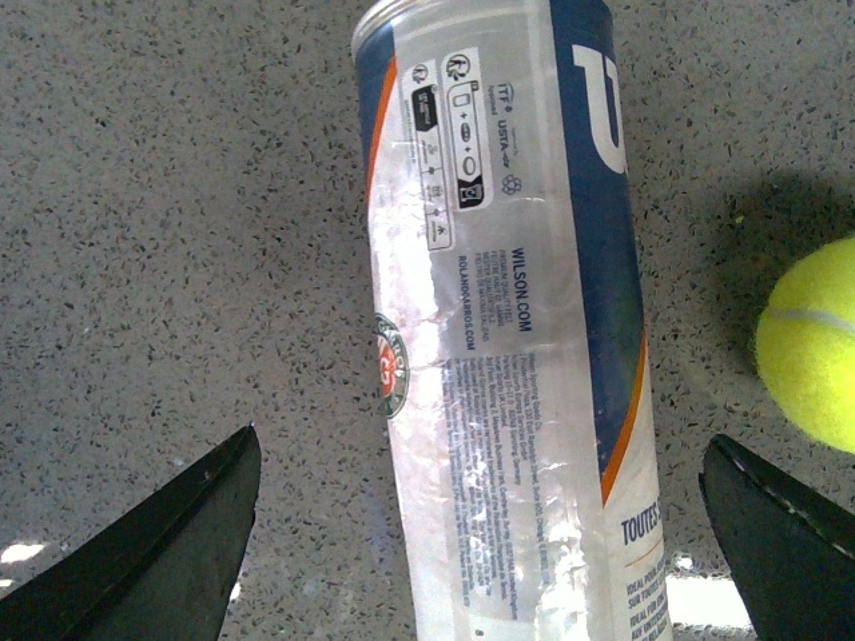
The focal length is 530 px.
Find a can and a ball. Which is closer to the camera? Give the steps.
Can: pixel (512, 343), depth ≈ 12.8 cm
Ball: pixel (806, 327), depth ≈ 15.0 cm
Depths: 12.8 < 15.0
Closer: can
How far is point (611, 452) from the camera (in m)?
0.129
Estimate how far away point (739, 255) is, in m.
0.188
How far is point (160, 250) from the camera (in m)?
0.209
